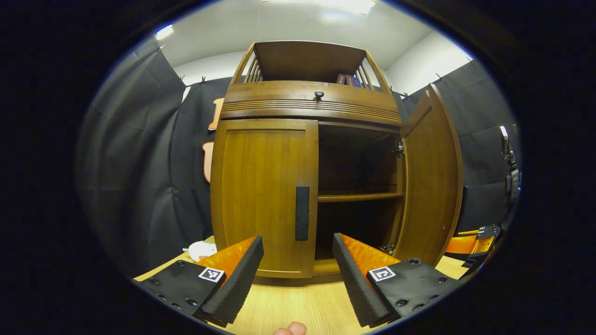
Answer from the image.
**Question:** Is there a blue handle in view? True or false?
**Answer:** False.

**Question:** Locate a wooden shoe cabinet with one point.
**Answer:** (307, 107)

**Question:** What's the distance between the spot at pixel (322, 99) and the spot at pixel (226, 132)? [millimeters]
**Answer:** Approx. 277 millimetres.

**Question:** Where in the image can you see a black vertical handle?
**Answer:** (302, 213)

